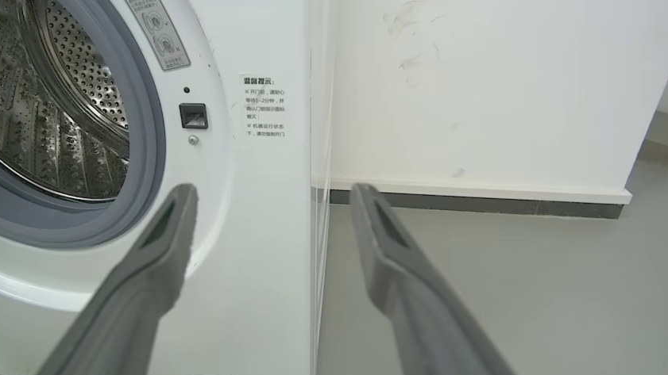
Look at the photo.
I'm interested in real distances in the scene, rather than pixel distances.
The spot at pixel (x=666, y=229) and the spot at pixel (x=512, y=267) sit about 40 centimeters from each other.
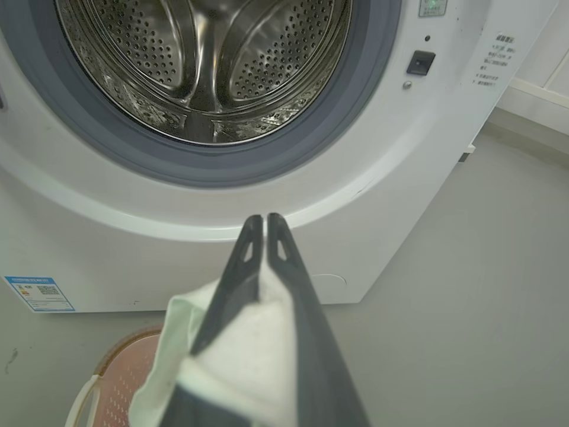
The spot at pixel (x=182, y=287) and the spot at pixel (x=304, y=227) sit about 23 centimeters from each other.
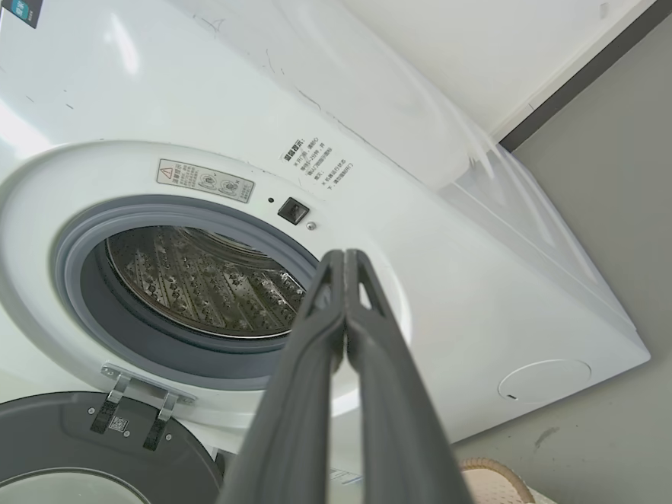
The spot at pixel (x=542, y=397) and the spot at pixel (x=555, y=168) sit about 47 centimeters from each other.
